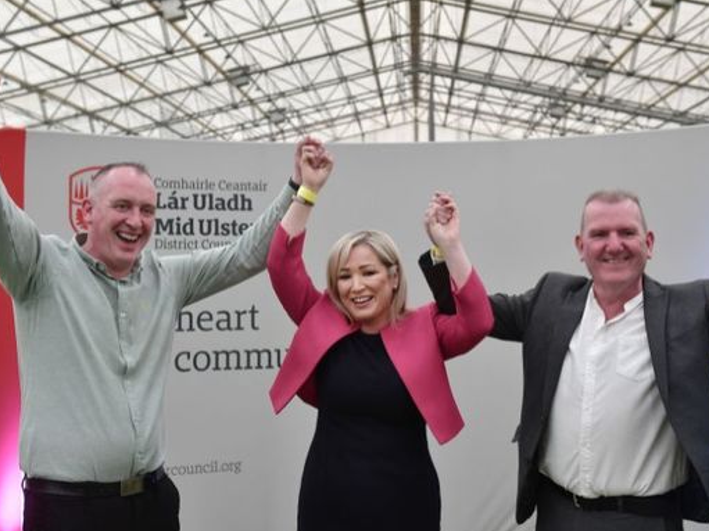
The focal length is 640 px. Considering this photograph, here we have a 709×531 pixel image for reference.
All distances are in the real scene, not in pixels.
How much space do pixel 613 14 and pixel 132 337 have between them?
11780mm

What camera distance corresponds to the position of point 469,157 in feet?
9.72

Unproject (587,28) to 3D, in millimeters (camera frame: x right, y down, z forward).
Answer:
(4316, -4392, 11716)

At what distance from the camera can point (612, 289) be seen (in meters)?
1.55

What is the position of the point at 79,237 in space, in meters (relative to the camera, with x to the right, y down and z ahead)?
(-0.72, -0.07, 1.71)

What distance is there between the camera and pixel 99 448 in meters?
1.51

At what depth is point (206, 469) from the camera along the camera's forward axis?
293 centimetres

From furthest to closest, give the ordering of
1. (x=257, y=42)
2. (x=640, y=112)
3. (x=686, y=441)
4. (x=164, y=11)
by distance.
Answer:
(x=640, y=112), (x=257, y=42), (x=164, y=11), (x=686, y=441)

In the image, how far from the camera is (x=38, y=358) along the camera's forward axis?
5.06ft

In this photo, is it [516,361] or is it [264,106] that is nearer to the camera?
[516,361]

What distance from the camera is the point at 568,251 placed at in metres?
2.92

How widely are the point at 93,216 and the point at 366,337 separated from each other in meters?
0.76

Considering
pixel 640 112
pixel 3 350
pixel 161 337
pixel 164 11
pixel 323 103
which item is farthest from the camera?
pixel 323 103

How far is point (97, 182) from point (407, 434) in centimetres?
102

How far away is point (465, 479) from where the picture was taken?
2965 mm

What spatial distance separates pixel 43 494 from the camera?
150 centimetres

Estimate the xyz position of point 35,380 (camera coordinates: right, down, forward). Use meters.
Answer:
(-0.75, 0.27, 1.54)

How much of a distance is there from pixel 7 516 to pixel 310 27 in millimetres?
11905

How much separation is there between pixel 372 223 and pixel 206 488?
4.69ft

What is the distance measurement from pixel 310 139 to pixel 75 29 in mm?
10587

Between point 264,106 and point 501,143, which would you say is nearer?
point 501,143

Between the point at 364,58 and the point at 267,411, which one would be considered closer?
the point at 267,411

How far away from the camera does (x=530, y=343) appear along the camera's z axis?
5.54 feet
